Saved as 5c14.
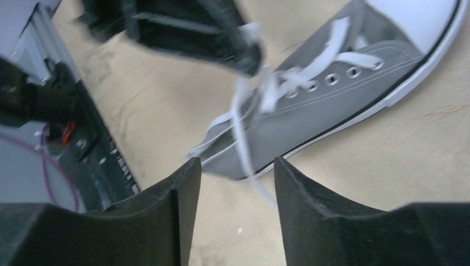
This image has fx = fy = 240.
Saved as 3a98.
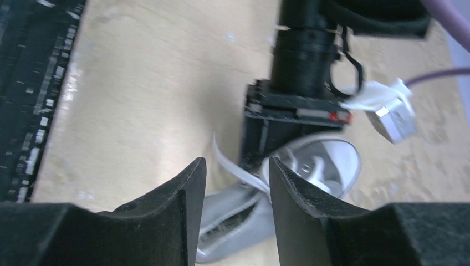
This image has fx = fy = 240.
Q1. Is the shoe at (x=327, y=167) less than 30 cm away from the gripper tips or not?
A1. Yes.

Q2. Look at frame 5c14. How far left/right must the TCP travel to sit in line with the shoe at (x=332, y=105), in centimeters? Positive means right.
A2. +7.5

